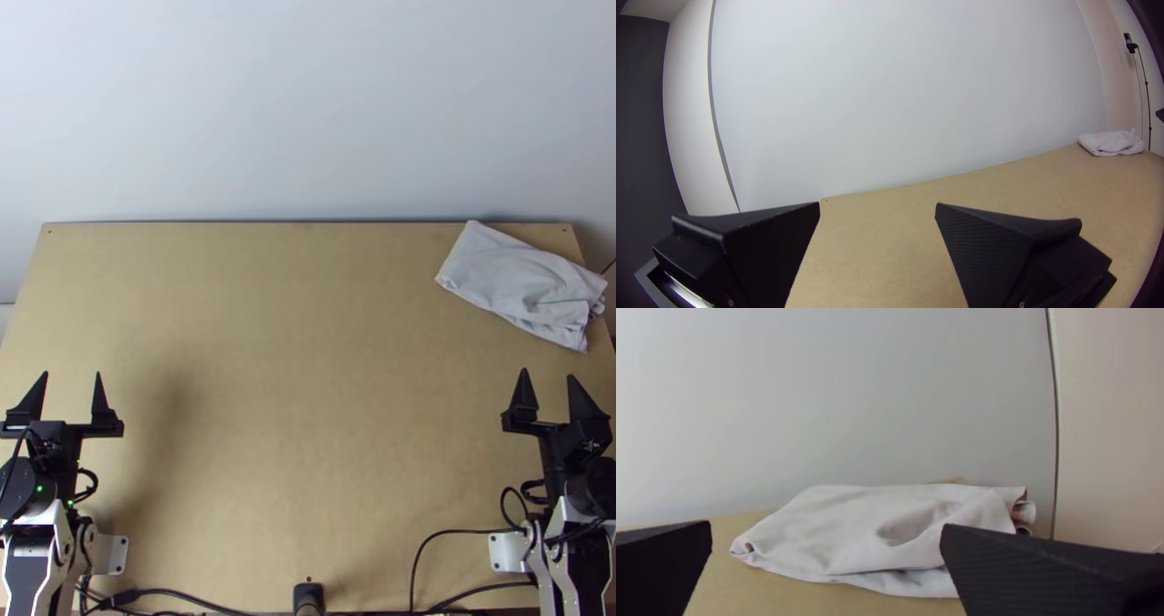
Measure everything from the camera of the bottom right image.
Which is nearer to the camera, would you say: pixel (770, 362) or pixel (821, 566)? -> Pixel (821, 566).
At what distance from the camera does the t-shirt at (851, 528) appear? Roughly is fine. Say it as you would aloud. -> Three hundred ninety-two millimetres.
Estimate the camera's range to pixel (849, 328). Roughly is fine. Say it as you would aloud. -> Five hundred forty-seven millimetres.
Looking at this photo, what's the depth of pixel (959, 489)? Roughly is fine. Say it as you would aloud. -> Four hundred forty-two millimetres.
